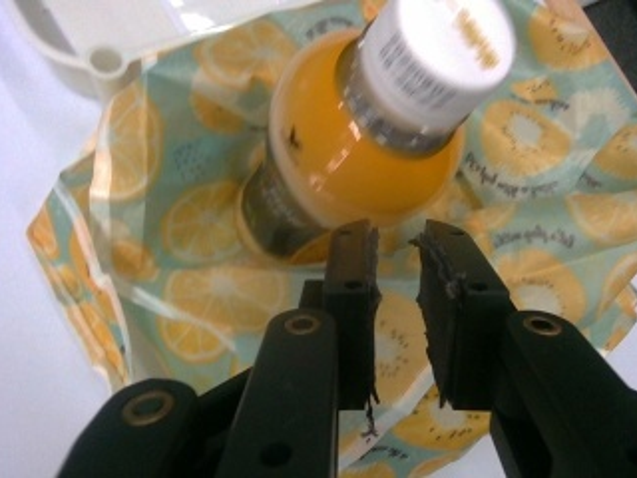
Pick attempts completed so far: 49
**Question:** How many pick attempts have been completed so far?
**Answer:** 49 pick attempts have been completed so far.

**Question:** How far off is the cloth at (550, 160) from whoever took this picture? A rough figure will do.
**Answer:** Depth: 209 millimetres.

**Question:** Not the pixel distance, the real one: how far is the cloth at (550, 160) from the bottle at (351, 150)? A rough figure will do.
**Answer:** Around 148 millimetres, point to point.

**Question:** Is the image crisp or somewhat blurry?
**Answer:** The image is somewhat blurry, with soft detail.

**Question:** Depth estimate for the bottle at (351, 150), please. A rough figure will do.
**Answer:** 110 millimetres, roughly.

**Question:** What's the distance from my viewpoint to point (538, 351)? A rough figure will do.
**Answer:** Its depth is about 62 millimetres.

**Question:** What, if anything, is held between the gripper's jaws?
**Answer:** Nothing is held between the jaws, which are open with a gap between them.

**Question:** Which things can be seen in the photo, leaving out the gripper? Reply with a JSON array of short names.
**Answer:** ["bottle of orange liquid", "fruit-patterned cloth", "white plastic container", "white surface"]

